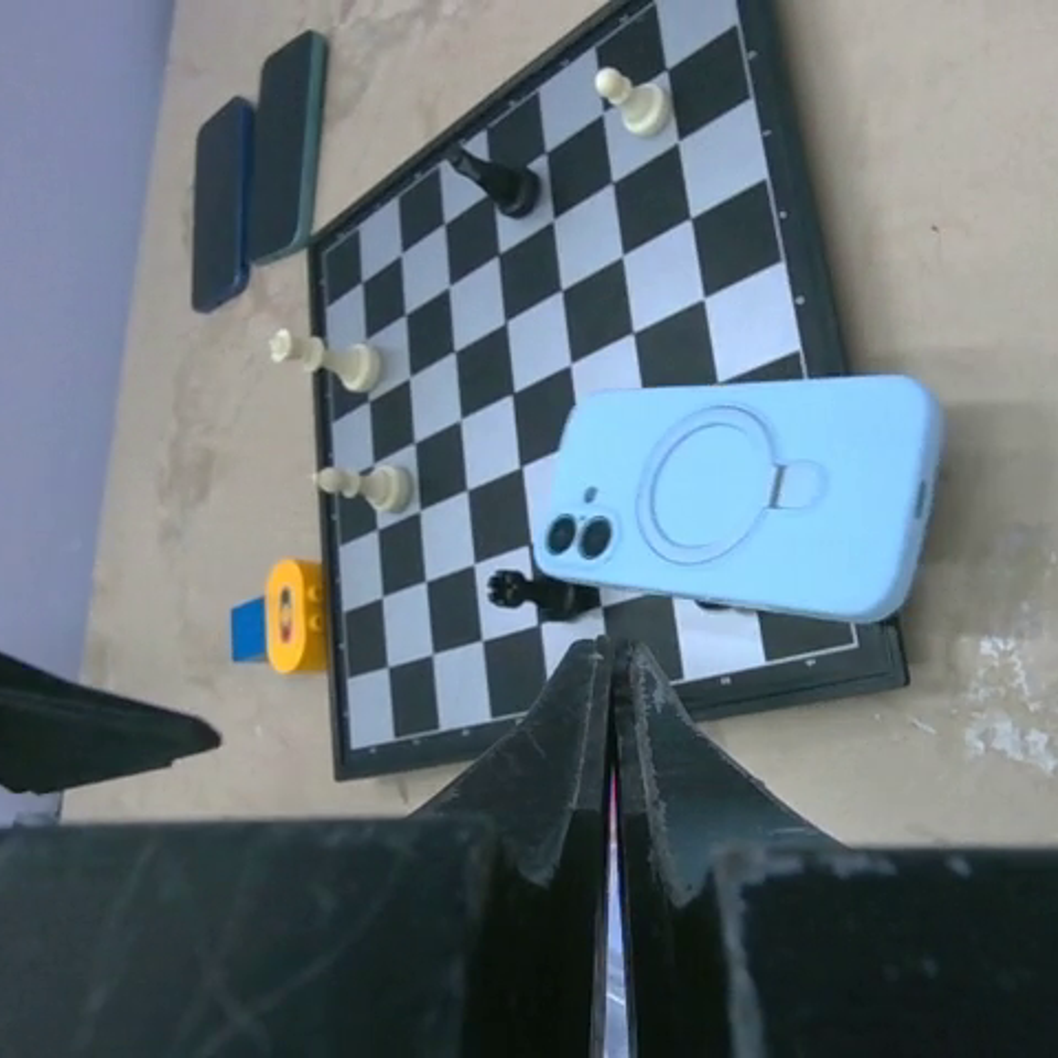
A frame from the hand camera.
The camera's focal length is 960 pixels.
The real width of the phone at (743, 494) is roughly 8 cm.
